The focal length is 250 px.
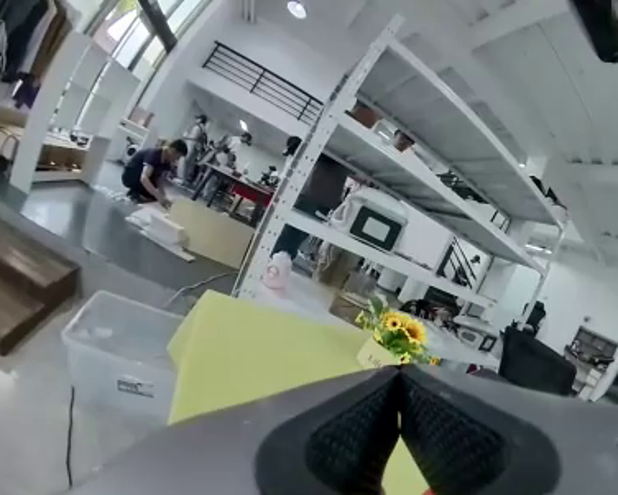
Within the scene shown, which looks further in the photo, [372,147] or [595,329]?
[595,329]

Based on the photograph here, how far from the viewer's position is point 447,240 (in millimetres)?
3818

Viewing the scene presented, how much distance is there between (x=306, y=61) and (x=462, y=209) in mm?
6780

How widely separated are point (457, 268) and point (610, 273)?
128.58 inches

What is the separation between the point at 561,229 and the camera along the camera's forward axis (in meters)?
1.28

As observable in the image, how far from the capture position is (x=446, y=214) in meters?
1.44

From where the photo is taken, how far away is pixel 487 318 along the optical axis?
5.997 ft

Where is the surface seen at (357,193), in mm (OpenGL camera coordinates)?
(222, 260, -1148)

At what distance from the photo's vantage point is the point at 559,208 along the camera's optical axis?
126.8 cm

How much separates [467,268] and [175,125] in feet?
26.64

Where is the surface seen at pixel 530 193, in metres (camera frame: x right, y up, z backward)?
(1.471, 0.388, -1.209)

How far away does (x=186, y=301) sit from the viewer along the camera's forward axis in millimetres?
1536

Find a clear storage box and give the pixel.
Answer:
(117,344)

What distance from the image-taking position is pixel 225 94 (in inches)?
236.30

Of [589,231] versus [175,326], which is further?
[589,231]

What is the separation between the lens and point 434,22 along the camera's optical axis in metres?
1.24

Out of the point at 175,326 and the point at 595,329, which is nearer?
the point at 175,326

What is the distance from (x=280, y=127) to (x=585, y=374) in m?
8.78
